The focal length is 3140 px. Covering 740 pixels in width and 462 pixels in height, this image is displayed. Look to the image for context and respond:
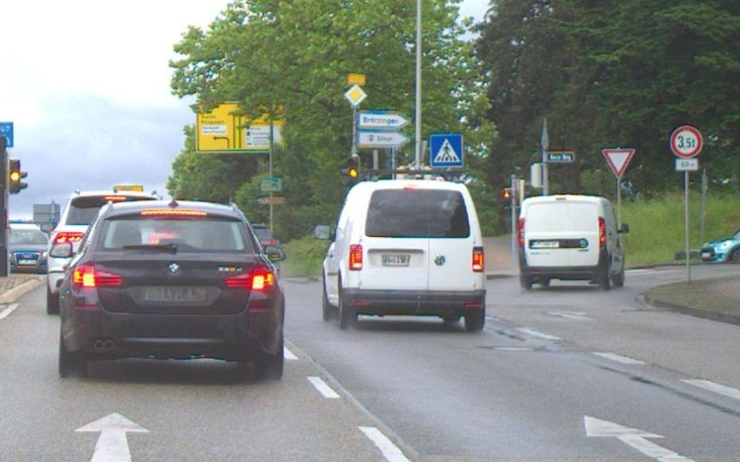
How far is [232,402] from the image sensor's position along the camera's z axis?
76.8 feet

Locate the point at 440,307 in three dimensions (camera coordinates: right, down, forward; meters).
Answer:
(0.81, 0.88, 36.50)

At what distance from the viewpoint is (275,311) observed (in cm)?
2454

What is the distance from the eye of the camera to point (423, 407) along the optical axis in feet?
75.9

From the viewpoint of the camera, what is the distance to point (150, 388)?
2498cm

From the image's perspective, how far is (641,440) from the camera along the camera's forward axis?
20.2 meters

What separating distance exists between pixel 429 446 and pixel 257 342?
4995 mm

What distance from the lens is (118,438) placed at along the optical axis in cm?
1962

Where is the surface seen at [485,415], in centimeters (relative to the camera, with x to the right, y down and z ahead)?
(82, 130, 2226)

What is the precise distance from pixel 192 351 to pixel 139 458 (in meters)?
6.29

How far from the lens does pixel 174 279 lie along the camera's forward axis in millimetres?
24425

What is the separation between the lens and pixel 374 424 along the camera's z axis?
21.3 m

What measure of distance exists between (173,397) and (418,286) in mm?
12840

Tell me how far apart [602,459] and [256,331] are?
20.3 feet

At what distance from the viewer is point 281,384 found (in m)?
26.0

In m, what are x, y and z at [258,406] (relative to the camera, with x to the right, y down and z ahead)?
(-0.82, 1.28, 22.93)
